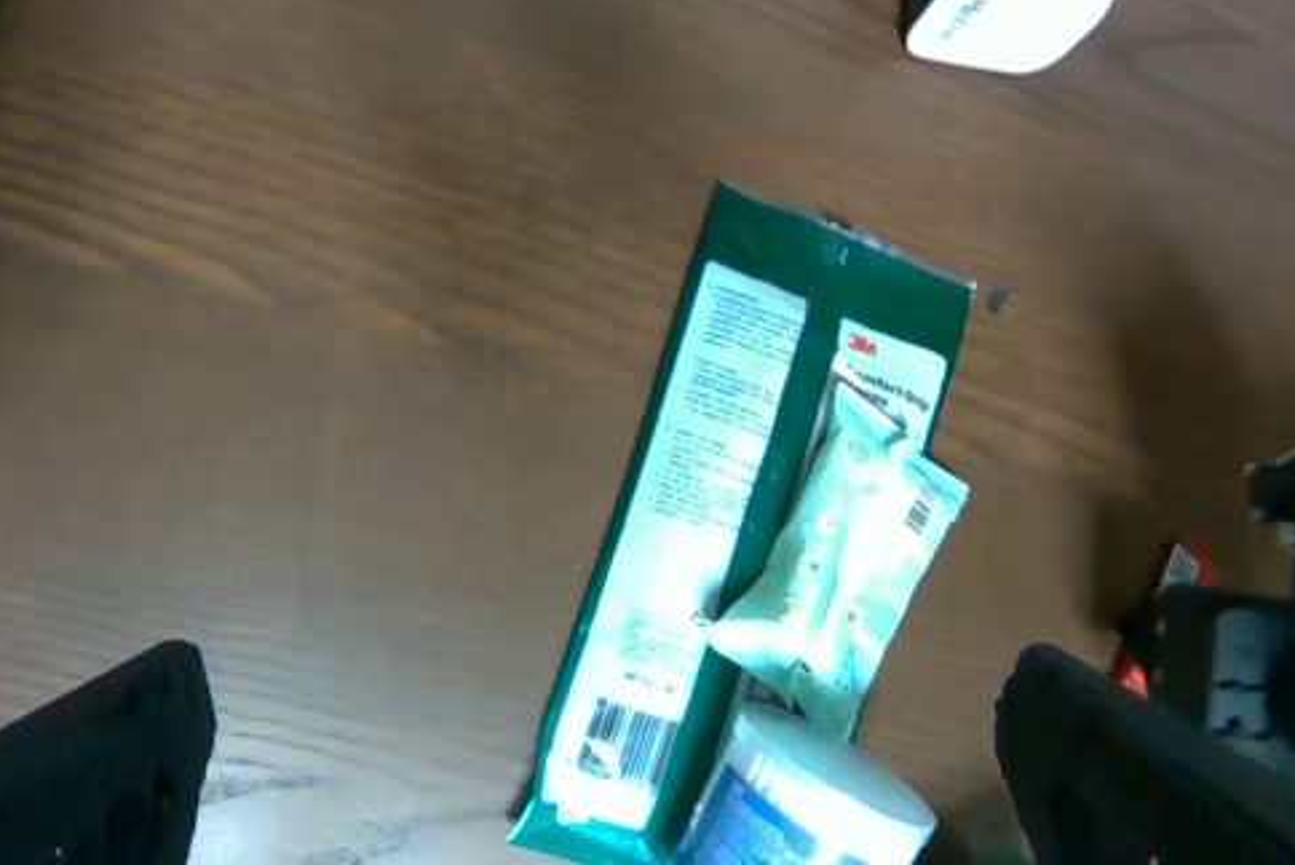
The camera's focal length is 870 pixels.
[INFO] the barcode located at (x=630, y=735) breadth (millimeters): 34
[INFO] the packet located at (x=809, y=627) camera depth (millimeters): 352
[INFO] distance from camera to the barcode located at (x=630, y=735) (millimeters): 359
